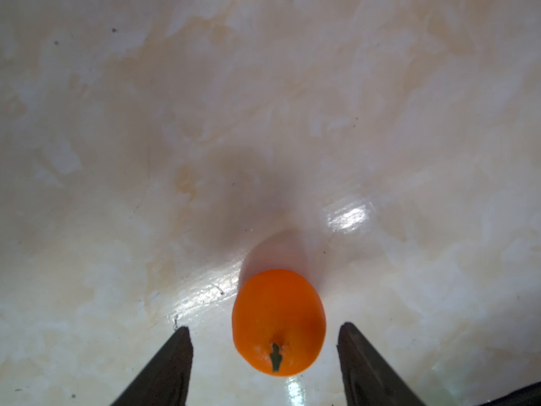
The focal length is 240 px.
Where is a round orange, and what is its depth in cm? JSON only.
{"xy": [278, 311], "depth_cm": 9.6}
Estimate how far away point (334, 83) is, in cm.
10.0
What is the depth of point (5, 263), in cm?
12.1
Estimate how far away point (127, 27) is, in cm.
9.5
